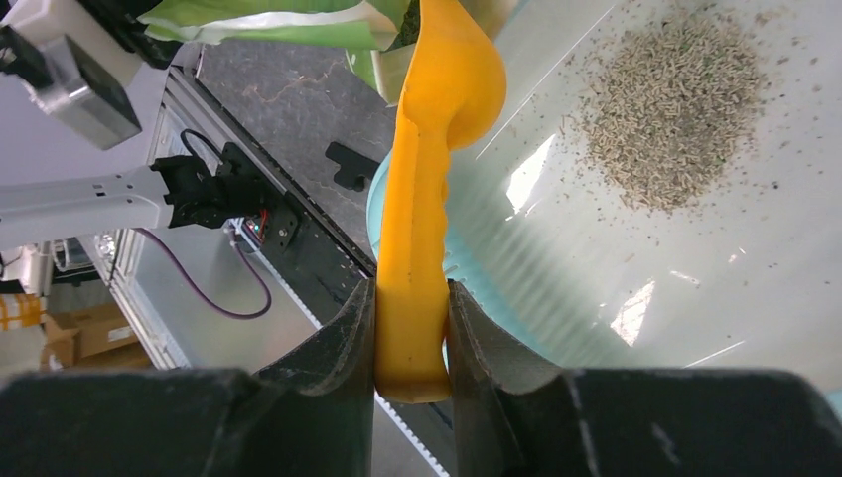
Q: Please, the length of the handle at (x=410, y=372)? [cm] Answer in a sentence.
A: The estimate for the length of the handle at (x=410, y=372) is 9.3 centimeters.
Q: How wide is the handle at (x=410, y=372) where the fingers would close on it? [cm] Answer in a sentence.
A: The width across the handle at (x=410, y=372) works out to 2.0 centimeters.
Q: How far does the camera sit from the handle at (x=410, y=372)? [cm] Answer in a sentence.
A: The image puts the handle at (x=410, y=372) at a depth of 11.8 centimeters.
